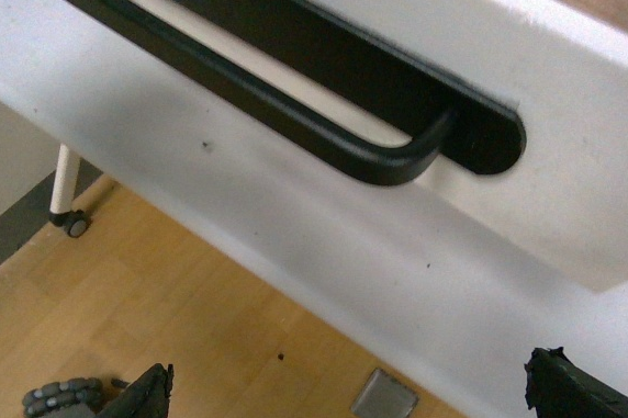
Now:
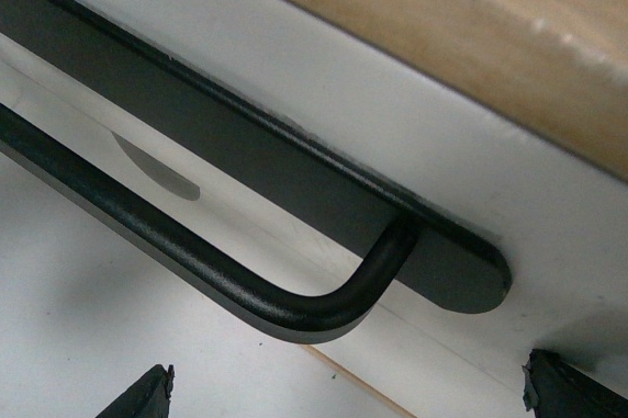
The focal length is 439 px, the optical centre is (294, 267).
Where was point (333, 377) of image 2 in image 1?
hidden
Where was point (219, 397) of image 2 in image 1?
hidden
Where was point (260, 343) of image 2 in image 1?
hidden
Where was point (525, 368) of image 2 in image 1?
on the gripper
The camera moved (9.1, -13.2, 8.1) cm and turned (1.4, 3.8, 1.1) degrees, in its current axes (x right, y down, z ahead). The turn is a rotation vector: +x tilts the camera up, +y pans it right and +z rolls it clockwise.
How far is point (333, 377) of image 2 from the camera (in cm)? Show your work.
Same point in image 1: hidden, so can't triangulate
Estimated depth ~ 25.8 cm
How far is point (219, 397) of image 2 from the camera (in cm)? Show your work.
Same point in image 1: hidden, so can't triangulate
Estimated depth ~ 24.7 cm
